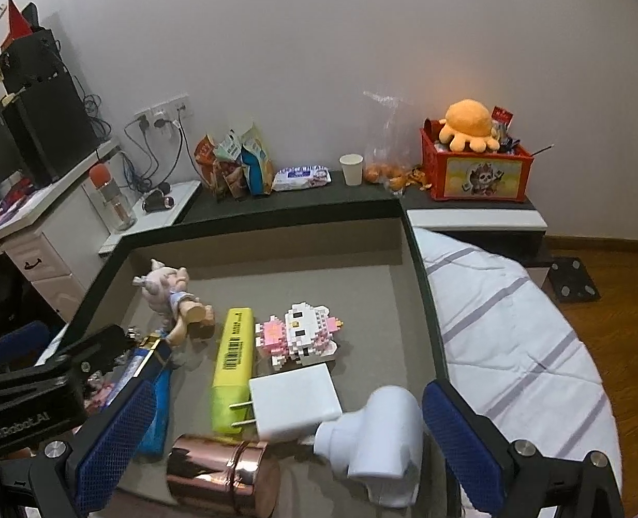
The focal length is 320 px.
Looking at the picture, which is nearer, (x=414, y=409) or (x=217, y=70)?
(x=414, y=409)

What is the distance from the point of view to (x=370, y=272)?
0.916 ft

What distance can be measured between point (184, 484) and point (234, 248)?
21.1 cm

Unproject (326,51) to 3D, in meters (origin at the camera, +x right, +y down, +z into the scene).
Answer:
(0.039, -0.655, 0.855)

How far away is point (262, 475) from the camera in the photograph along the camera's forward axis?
5.15 inches

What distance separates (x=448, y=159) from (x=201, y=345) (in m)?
0.833

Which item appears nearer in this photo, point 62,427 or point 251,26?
point 62,427

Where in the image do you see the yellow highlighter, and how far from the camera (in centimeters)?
(234,366), 20.3 centimeters

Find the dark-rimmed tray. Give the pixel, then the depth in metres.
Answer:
(428, 299), 0.183 metres

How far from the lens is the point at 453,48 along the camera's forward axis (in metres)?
0.792

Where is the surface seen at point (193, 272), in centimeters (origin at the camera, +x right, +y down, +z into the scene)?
(-12.6, 1.2, 30.7)

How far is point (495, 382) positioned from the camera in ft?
0.607

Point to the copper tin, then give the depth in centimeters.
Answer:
[223, 475], 12.3 centimeters

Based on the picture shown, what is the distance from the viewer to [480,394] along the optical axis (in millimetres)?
182

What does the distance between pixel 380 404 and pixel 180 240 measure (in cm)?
24.0

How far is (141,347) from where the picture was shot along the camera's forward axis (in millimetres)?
206

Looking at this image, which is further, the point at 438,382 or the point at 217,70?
the point at 217,70

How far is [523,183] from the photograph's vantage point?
0.832 metres

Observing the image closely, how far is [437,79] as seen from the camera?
87.1 centimetres

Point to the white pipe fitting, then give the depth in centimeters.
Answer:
[379,441], 12.6 centimeters

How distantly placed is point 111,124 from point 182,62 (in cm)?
42.3

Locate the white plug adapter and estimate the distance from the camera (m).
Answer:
(296, 400), 0.170 m
